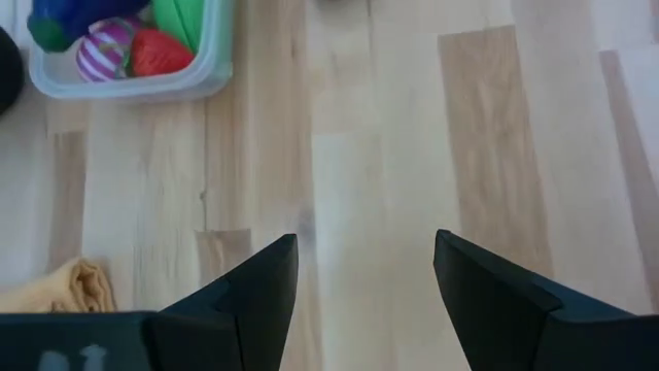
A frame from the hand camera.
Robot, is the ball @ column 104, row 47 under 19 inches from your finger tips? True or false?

True

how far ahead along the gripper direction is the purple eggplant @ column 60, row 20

About 11.5 centimetres, forward only.

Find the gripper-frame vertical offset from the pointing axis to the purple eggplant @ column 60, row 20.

The gripper should go 8.2 centimetres up.

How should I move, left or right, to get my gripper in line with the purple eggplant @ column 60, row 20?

For the purple eggplant @ column 60, row 20, it's left.

